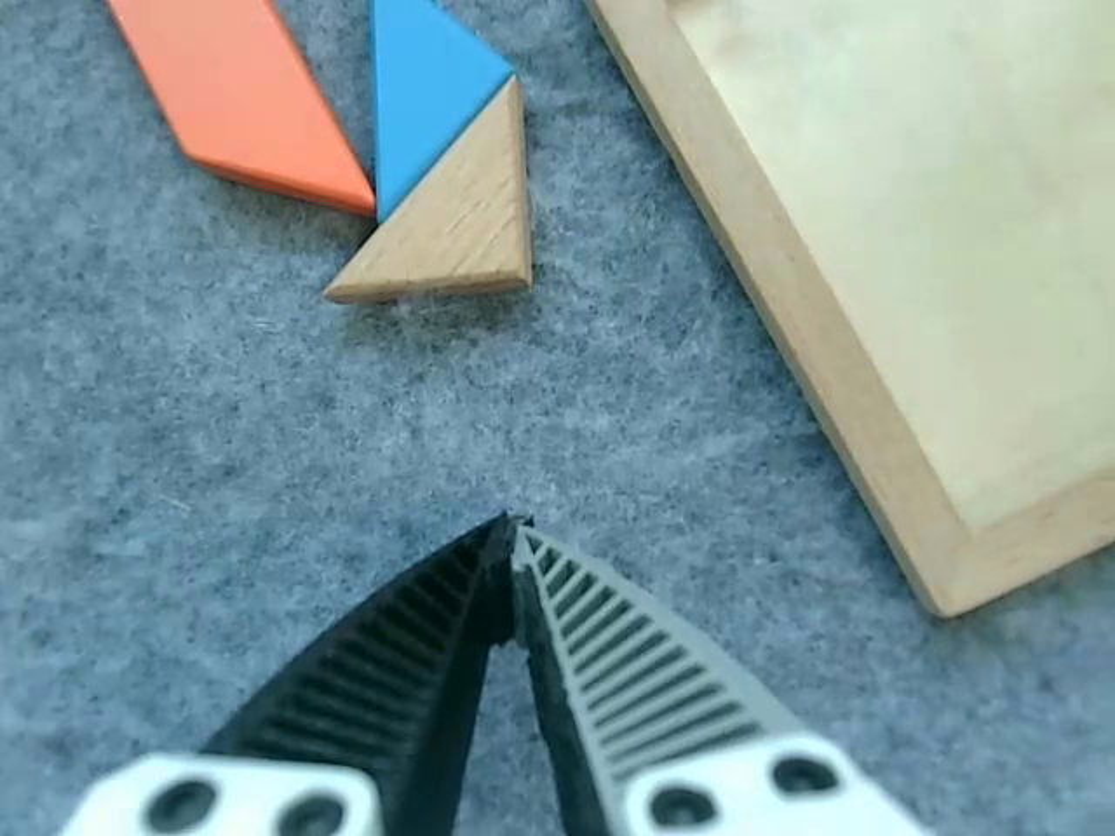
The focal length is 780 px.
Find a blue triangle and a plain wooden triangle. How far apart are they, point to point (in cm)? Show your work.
Blue triangle: at (439, 74), depth ≈ 13.0 cm
Plain wooden triangle: at (459, 234), depth ≈ 12.7 cm
Offset across the image ≈ 2.7 cm
Depth offset = 13.0 − 12.7 = 0.3 cm
Straight-line distance = √(offset across the image² + depth offset²) = √(2.7² + 0.3²) = 2.7 cm
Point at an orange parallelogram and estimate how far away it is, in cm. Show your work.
Pixel: (250, 114)
Edges: (179, 139), (308, 71)
Size in the image = √((308 − 179)² + (139 − 71)²) = 146 px
Physical size ≈ 2.5 cm
Depth = focal length × physical size / size in the image = 780 × 2.5 / 146 = 13.4 cm
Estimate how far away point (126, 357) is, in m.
0.14
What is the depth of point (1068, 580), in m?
0.12
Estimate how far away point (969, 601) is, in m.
0.12
